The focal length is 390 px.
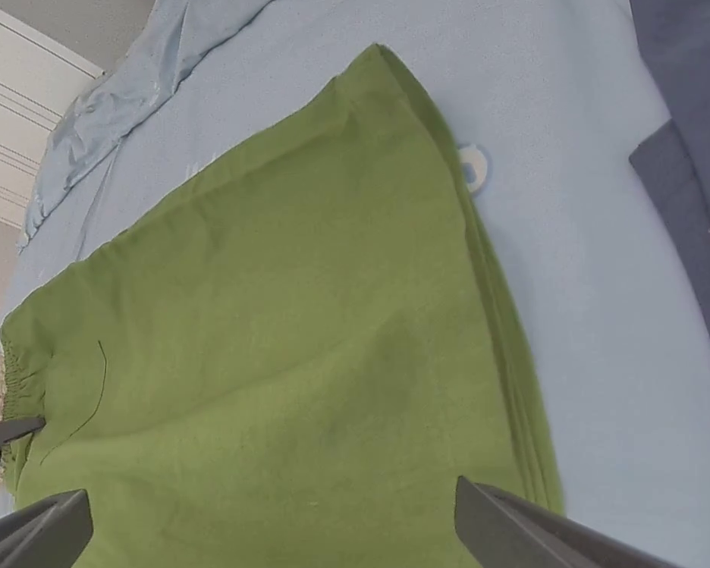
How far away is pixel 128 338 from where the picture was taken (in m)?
0.251

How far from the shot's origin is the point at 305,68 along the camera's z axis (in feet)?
0.925

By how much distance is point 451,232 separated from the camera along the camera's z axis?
156mm

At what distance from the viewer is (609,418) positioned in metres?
0.110

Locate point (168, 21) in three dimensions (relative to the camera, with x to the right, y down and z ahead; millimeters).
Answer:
(-256, -397, 476)

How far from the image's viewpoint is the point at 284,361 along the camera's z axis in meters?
0.173

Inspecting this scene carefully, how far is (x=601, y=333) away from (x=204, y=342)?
0.605 feet

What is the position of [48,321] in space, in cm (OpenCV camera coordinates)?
(-29.0, 3.5, 30.0)

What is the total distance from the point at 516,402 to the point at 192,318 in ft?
0.572

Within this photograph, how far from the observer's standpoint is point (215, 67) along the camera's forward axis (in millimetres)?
405

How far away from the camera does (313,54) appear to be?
0.283m

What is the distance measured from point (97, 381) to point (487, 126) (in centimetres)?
31.4

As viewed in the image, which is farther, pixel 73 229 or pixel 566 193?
pixel 73 229

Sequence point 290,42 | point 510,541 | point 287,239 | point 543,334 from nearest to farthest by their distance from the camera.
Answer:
point 510,541 → point 543,334 → point 287,239 → point 290,42

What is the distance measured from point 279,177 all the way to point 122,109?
527mm

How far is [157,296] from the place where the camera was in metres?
0.243

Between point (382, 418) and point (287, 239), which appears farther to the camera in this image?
point (287, 239)

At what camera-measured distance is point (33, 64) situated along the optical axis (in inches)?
35.99

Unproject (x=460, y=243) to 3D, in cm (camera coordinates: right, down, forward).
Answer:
(4.1, -1.5, 15.2)

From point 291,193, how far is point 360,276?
6.2cm

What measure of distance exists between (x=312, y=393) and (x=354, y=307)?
0.041 m

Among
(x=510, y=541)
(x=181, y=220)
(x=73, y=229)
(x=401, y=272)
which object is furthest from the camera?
(x=73, y=229)
